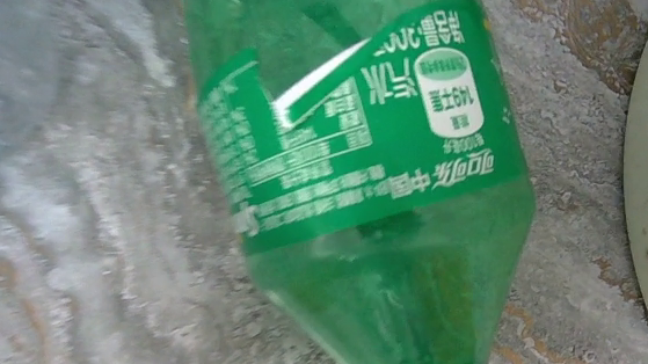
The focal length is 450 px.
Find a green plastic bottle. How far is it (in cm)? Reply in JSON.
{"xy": [354, 104], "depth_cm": 6.7}
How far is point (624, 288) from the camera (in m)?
0.140
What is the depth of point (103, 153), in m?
0.118
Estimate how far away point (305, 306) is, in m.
0.079
